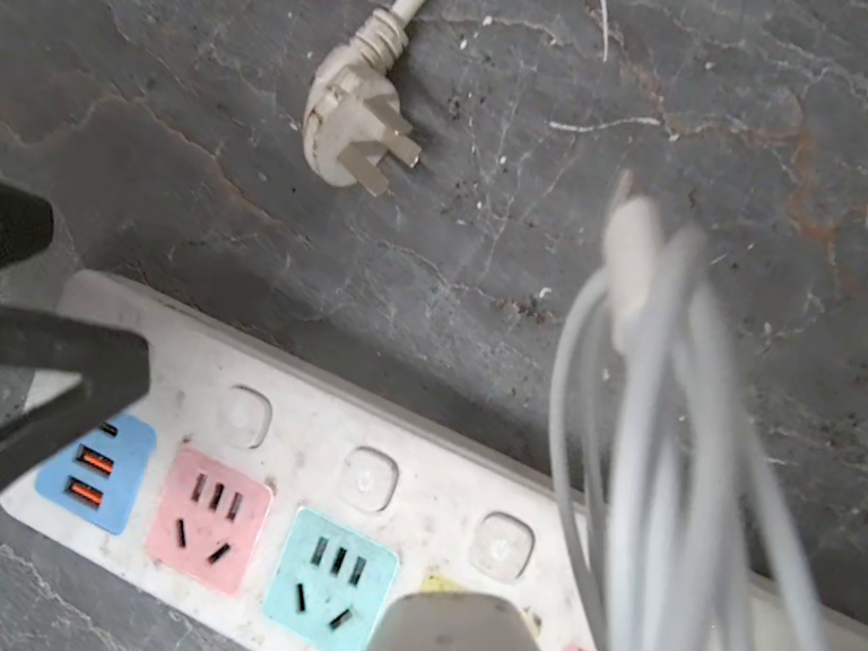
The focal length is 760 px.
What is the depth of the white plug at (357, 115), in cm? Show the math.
True size ≈ 4.4 cm
Endpoints: (349, 40), (366, 187)
Size in the image = √((366 - 349)² + (187 - 40)²) = 148 px
Depth = focal length · true size / size in the image = 760 · 4.4 / 148 = 22.6 cm
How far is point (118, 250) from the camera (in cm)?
26.8
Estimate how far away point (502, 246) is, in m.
0.238
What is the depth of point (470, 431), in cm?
24.0
